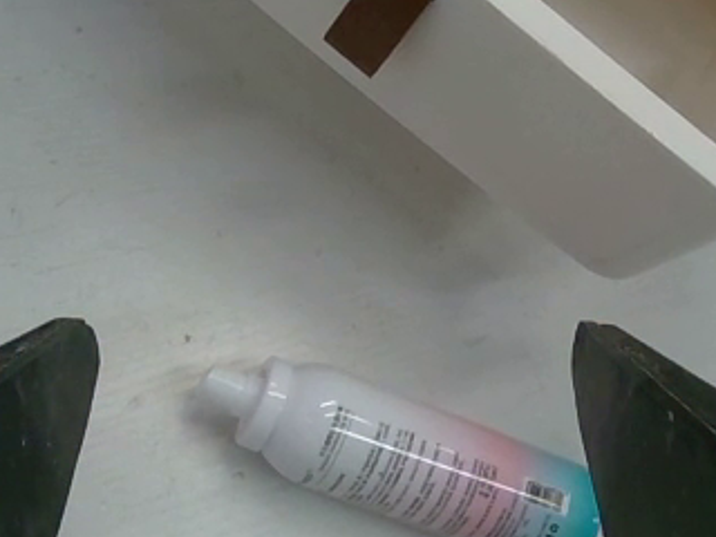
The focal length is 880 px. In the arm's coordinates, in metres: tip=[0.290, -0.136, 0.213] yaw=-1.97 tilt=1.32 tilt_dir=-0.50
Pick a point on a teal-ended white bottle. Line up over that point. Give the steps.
Teal-ended white bottle: at (415, 464)
Where the gripper would land: (149, 490)
Gap right in the image ≈ 0.086 m
Gap up in the image ≈ 0.008 m
Image right, in the arm's axes = (cos(yaw), sin(yaw)) = (cos(-1.97), sin(-1.97)) = (-0.389, -0.921)
Image up, in the arm's axes = (-sin(yaw), cos(yaw)) = (0.921, -0.389)
Move = gap right * image right + gap up * image up = 0.086 * (-0.389, -0.921) + 0.008 * (0.921, -0.389) = (-0.026, -0.082) m
Goal = tip + move = (0.290, -0.136) + (-0.026, -0.082) = (0.264, -0.218) m
Length of the move = sqrt((-0.026)^2 + (-0.082)^2) = 0.086 m
Lined up already (within 0.02 m)? 0.086 >= 0.02, so no
